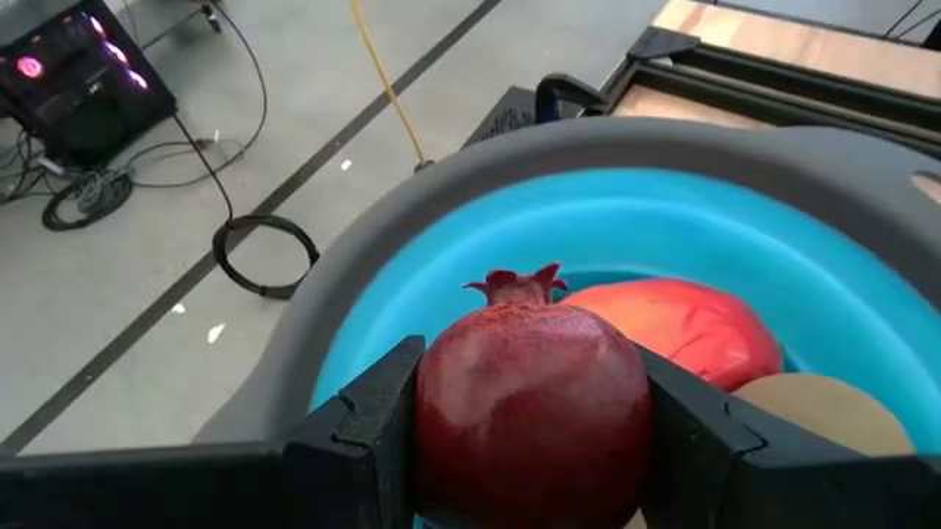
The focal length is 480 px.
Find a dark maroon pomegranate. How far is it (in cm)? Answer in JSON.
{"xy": [534, 425], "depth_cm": 7.2}
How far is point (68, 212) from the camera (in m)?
1.767
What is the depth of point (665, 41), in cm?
52.6
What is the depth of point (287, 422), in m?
0.122
